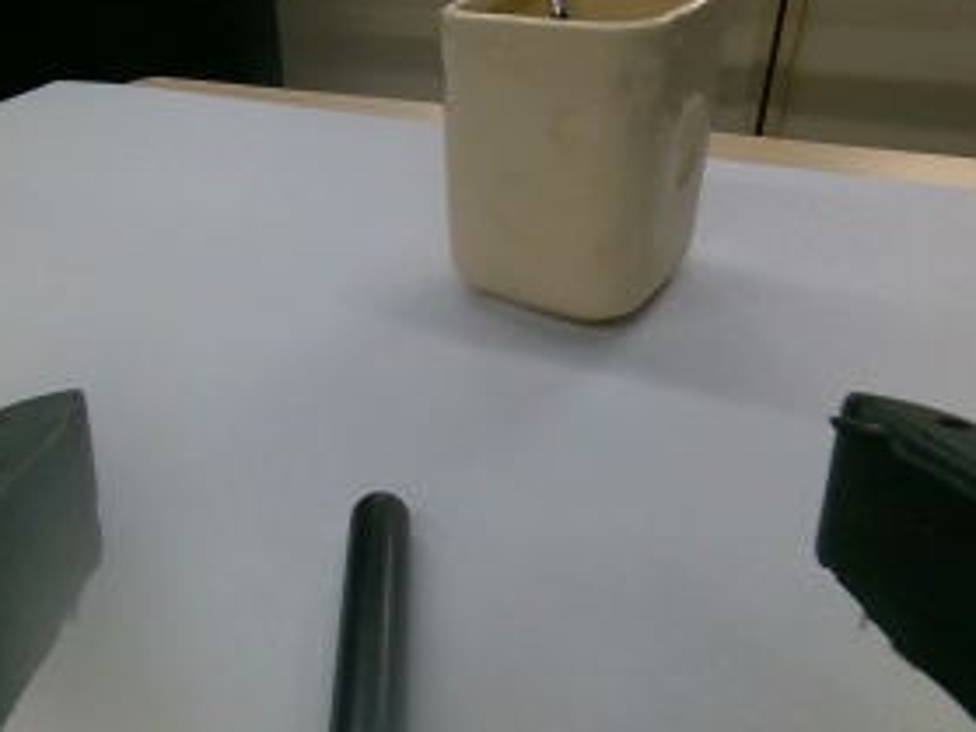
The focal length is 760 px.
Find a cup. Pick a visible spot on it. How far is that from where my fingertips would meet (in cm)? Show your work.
Where the fingertips would meet: at (447, 410), depth ≈ 11.2 cm
Cup: at (575, 141), depth ≈ 24.6 cm
Ahead = object depth - fingertip depth = 24.6 - 11.2 = 13.4 cm
Right of the fingertips ≈ 5.2 cm
Down from the fingertips ≈ -7.9 cm
Distance = √(ahead² + right² + down²) = √(13.4² + 5.2² + (-7.9)²) = 16.4 cm
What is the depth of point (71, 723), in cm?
17.5
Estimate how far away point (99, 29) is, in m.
1.09
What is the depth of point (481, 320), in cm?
29.8
